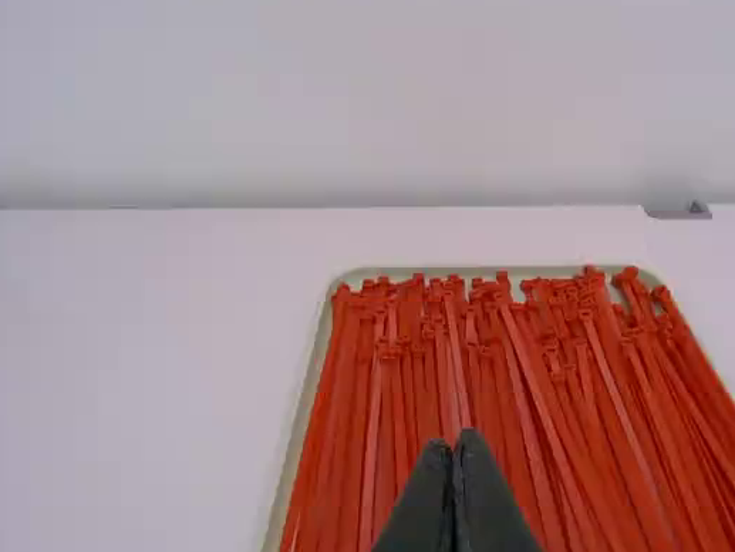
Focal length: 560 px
how far forward must the claw go to be level with the tray at (304, 413)
A: 7.5 inches
B: 4.5 inches
C: 2.7 inches

A

What lateral offset separates the tray at (304, 413) from the gripper's fingertips?
A: left: 3.5 inches
B: right: 3.5 inches

A

